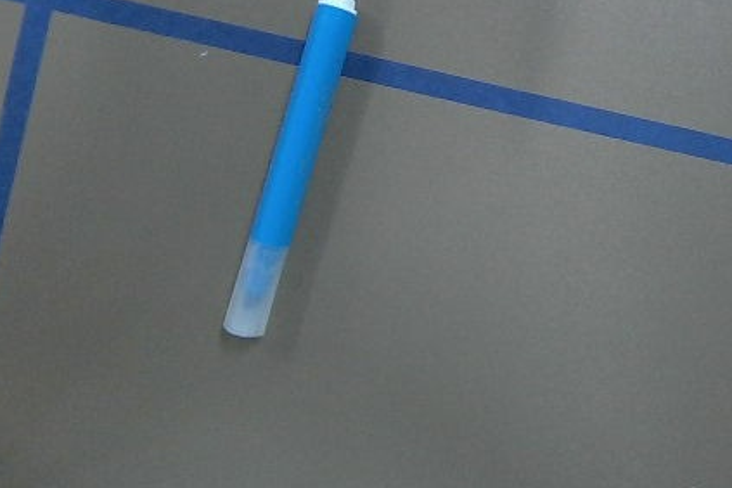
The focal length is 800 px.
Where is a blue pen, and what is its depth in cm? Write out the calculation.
Location: (293, 168)
Edge pixels: (270, 159), (312, 171)
Size in the image = √((312 - 270)² + (171 - 159)²) = 44 px
True size ≈ 1.6 cm
Depth = focal length · true size / size in the image = 800 · 1.6 / 44 = 29.1 cm
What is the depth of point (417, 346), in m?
0.314
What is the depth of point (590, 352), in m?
0.317
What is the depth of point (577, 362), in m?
0.317
